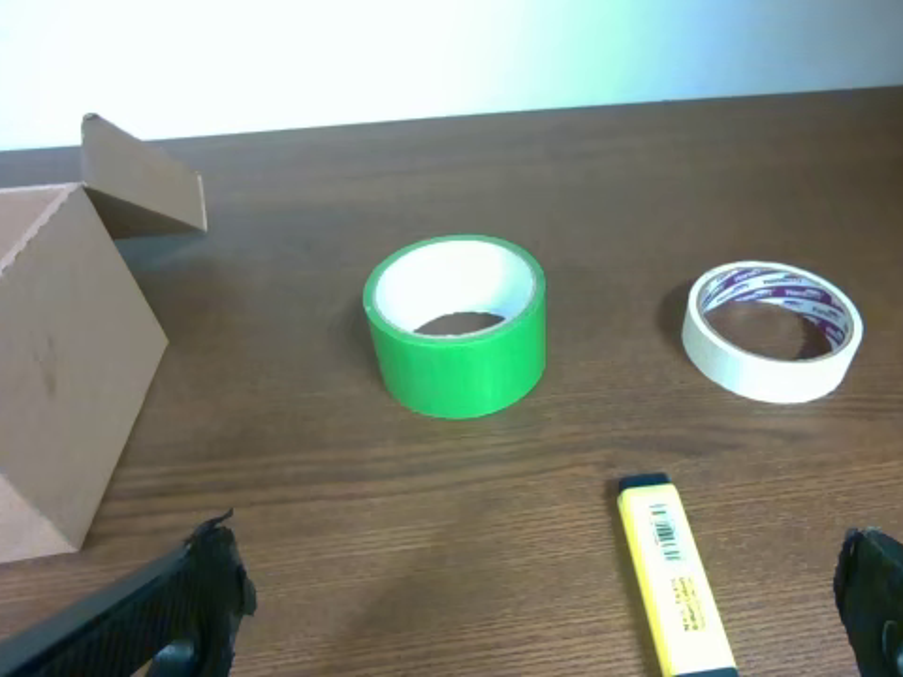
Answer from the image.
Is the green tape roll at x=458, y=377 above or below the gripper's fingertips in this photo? Above.
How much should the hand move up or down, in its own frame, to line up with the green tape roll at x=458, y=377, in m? Down: 0.064 meters.
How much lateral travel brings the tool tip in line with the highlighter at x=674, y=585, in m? Right: 0.047 meters.
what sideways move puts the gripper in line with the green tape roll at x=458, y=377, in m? Left: 0.042 meters.
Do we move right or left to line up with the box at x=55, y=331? Left.
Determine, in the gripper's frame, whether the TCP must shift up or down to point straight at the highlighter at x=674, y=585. Down.
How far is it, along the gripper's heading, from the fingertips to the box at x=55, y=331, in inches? About 6.1 inches.
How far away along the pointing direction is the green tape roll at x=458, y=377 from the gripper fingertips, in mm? About 179 millimeters.
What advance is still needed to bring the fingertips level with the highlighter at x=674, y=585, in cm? About 9.6 centimeters.
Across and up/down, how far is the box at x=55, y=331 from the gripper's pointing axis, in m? Left: 0.203 meters; down: 0.031 meters.
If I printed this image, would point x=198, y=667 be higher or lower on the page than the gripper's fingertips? Lower.
